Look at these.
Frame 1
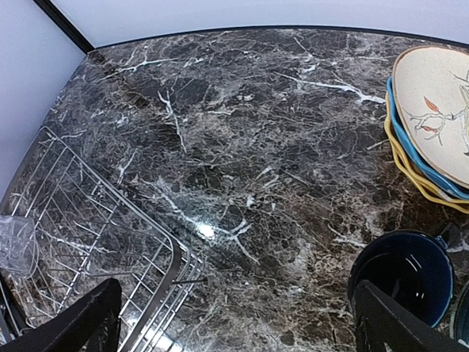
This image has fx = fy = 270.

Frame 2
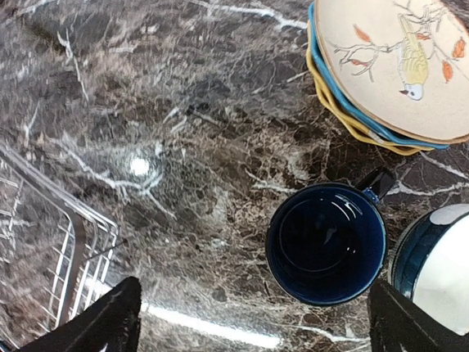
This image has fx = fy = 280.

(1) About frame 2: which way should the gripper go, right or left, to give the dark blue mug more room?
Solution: left
